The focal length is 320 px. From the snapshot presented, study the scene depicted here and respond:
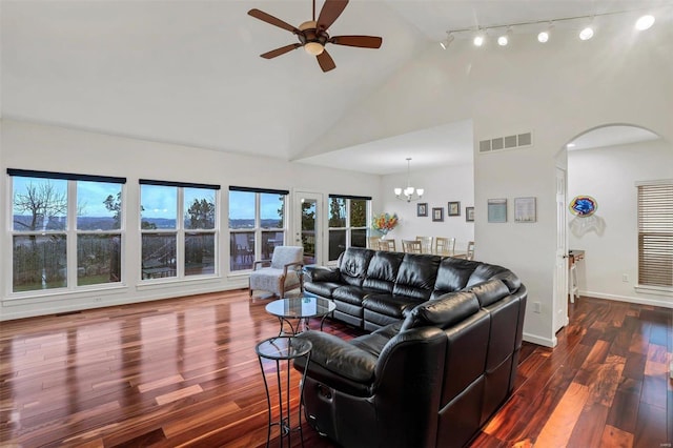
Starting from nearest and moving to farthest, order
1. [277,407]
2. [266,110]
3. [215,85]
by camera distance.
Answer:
[277,407] → [215,85] → [266,110]

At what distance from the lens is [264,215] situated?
7082 mm

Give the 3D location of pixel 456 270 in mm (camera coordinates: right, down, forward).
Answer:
(1412, 549, 3693)

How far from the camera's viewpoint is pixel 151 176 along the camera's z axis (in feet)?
18.2

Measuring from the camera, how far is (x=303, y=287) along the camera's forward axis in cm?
543

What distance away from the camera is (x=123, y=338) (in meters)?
3.81

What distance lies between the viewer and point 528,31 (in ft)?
12.1

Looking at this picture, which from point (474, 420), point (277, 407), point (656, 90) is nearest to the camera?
point (474, 420)

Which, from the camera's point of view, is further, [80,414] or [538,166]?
[538,166]

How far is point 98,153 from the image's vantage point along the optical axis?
16.6 feet

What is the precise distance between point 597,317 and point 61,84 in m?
7.99

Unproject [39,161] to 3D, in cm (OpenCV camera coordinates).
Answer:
(-435, -92, 462)

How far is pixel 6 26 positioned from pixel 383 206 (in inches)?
312

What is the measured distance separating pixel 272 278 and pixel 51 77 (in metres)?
3.96

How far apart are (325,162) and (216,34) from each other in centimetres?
388

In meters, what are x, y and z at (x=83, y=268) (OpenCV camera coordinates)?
(-4.06, 0.72, 5.06)

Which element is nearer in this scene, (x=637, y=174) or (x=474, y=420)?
(x=474, y=420)

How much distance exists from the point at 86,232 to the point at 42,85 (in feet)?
7.29

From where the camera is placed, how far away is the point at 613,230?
5648 mm

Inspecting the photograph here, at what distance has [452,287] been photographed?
3629mm

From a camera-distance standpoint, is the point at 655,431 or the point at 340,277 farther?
the point at 340,277

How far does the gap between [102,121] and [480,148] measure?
5481mm

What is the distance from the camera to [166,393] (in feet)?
8.62
